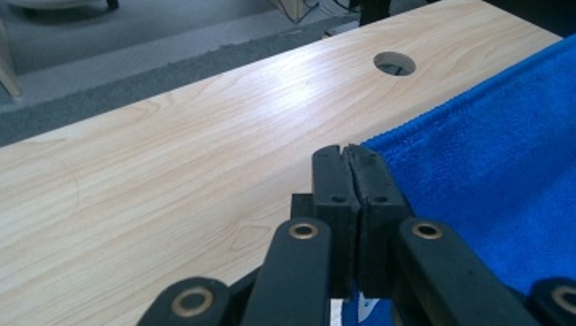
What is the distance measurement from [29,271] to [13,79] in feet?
4.302

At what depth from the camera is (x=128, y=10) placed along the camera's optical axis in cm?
163.0

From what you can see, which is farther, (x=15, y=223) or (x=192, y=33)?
(x=192, y=33)

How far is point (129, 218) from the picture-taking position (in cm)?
25.9

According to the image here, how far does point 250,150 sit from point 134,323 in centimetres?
15.1

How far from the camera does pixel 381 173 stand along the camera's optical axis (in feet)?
0.303

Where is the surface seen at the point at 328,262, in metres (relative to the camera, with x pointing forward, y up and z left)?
(0.063, -0.018, -0.007)

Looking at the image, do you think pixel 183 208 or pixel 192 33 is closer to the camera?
pixel 183 208

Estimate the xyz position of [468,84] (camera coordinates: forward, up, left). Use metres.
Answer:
(0.374, 0.087, -0.201)

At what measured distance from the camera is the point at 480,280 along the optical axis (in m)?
0.055

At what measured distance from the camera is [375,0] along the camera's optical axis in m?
1.443

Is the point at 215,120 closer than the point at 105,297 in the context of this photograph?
No

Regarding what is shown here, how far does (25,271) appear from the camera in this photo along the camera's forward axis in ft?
0.764

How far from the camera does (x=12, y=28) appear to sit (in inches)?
59.36

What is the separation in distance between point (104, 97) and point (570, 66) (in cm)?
132.5

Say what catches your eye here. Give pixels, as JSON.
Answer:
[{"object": "cloth", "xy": [531, 196]}]

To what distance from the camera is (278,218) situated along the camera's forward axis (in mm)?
260

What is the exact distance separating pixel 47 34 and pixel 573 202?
1812 millimetres
